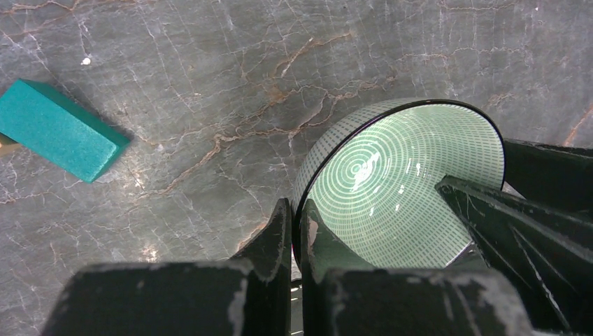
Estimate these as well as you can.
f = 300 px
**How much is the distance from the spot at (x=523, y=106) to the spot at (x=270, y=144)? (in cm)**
Somewhere around 23.2 centimeters.

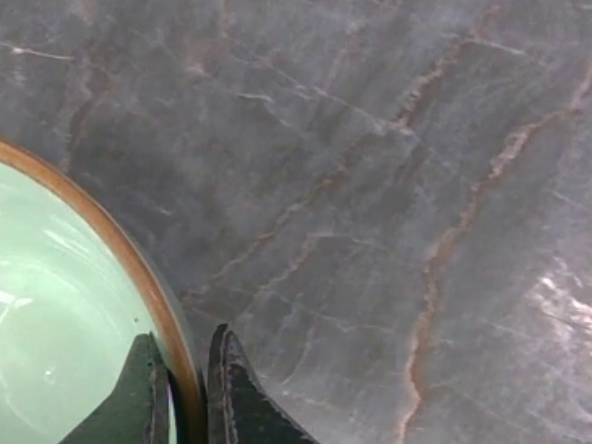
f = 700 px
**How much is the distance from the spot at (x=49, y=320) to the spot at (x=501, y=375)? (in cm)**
Somewhere around 11.1 centimeters.

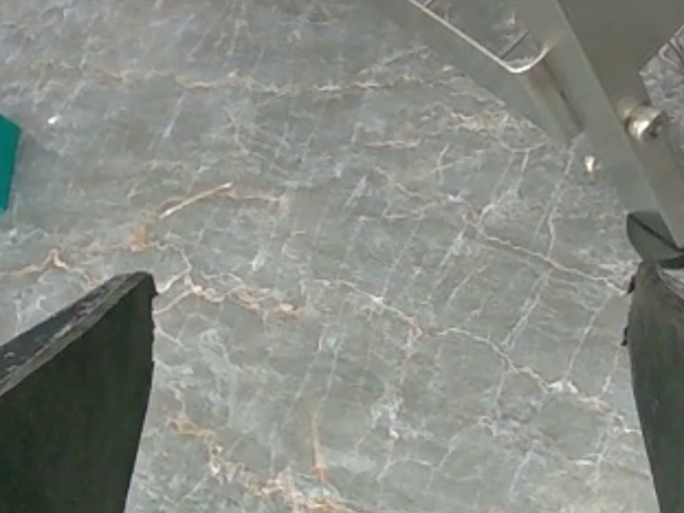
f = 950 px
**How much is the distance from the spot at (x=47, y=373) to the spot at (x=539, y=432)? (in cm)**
Somewhere around 17.1 centimeters.

